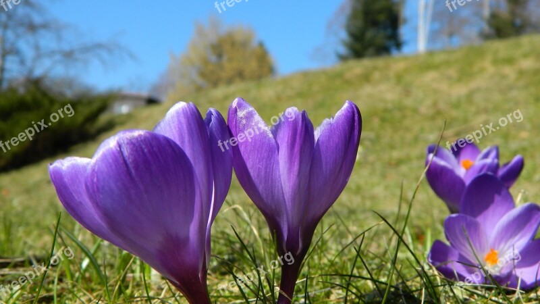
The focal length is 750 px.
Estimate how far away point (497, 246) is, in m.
0.28
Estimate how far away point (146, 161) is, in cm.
19.6
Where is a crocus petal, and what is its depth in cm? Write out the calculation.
Location: (150, 200)
Opposite edges: (115, 136), (190, 276)
Size in the image = sqrt((190 - 115)**2 + (276 - 136)**2) = 159 px
True size ~ 4.2 cm
Distance = focal length * true size / size in the image = 750 * 4.2 / 159 = 19.8 cm
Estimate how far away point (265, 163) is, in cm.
21.2
